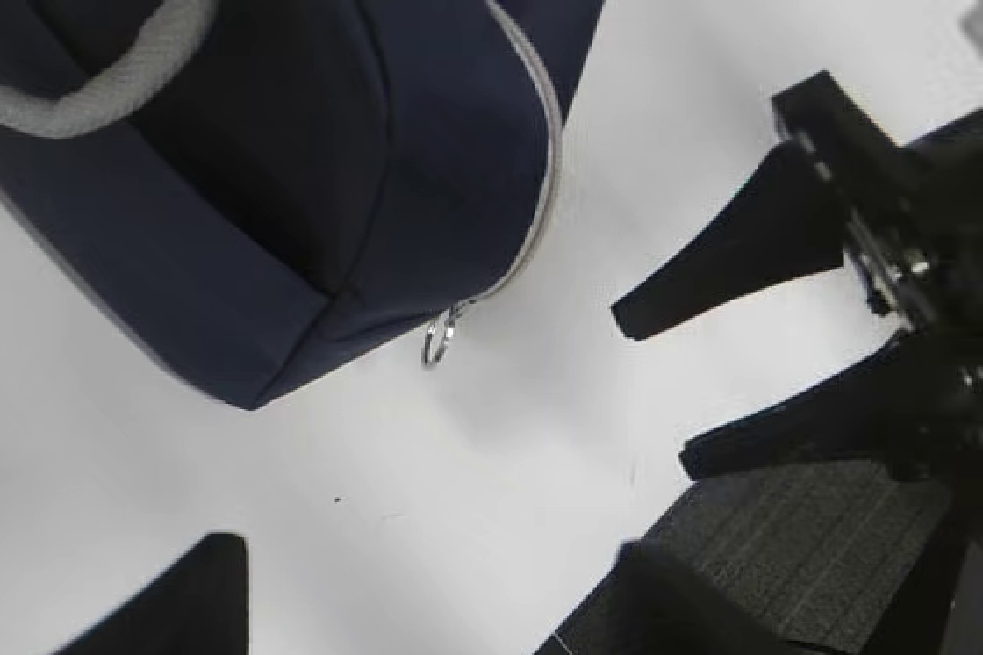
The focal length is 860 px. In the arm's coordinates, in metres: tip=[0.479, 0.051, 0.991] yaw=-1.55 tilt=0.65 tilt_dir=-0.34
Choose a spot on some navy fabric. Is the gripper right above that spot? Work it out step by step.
Navy fabric: pixel (334, 176)
Spot straight below the gripper: (280, 604)
Error right in the image ≈ -0.008 m (as if seen from straight overhead; perspective puts the point's pixel right of the landing spot)
Error up in the image ≈ 0.092 m
Image right, in the arm's axes = (cos(yaw), sin(yaw)) = (cos(-1.55), sin(-1.55)) = (0.021, -1.000)
Image up, in the arm's axes = (-sin(yaw), cos(yaw)) = (1.000, 0.021)
Move = error right × image right + error up × image up = -0.008 × (0.021, -1.000) + 0.092 × (1.000, 0.021) = (0.092, 0.010) m
New position = tip + move = (0.479, 0.051) + (0.092, 0.010) = (0.571, 0.061) m
Distance to move = √(0.092² + 0.010²) = 0.093 m
Lined up (within 0.02 m)? 0.093 ≥ 0.02, so no
